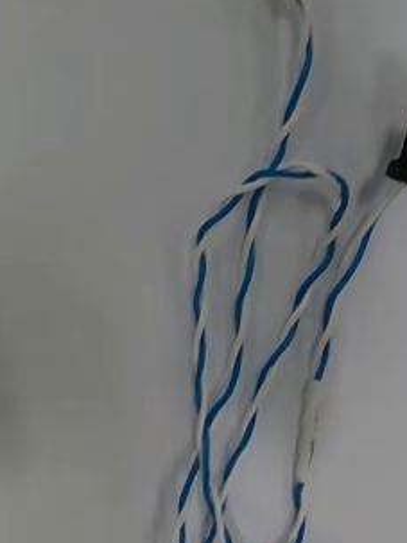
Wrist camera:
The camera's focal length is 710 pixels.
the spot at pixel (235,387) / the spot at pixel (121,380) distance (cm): 2.0
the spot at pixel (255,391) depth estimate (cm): 12.6
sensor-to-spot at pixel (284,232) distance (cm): 11.9
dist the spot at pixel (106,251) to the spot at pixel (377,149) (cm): 4.8
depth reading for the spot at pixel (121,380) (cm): 12.4
